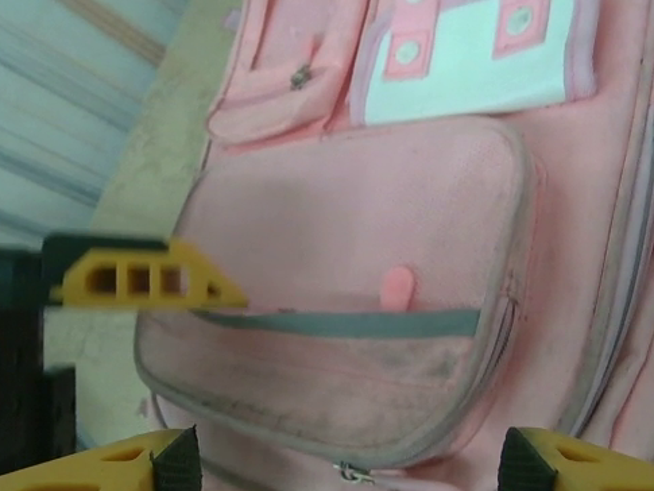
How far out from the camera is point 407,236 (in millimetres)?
224

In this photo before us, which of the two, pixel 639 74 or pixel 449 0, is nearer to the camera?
pixel 639 74

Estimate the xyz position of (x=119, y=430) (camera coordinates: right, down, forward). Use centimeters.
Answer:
(-18.5, 16.6, 47.2)

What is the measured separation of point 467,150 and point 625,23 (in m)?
0.077

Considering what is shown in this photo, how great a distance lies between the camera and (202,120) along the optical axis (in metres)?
0.578

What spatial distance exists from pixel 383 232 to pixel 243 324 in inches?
3.11

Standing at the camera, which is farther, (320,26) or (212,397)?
(320,26)

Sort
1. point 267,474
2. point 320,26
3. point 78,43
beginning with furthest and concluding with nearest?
1. point 78,43
2. point 320,26
3. point 267,474

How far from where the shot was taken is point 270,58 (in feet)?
1.172

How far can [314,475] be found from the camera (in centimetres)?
21.7

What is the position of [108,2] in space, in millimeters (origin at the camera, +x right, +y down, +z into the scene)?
(-293, -327, 729)

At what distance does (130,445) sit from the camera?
0.273ft

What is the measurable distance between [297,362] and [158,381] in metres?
0.092

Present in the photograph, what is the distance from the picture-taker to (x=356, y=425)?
0.197 metres

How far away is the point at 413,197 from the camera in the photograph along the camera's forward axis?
229 mm

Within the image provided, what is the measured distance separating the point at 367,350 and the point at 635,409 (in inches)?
3.86

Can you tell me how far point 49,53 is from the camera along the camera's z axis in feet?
2.271

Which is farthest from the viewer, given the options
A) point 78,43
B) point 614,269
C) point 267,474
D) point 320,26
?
point 78,43

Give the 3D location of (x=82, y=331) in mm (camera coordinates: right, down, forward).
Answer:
(-274, 97, 601)

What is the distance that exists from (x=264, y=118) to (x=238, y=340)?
0.147 meters

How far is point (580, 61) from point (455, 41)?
2.56 inches

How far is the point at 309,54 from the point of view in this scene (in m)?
0.328
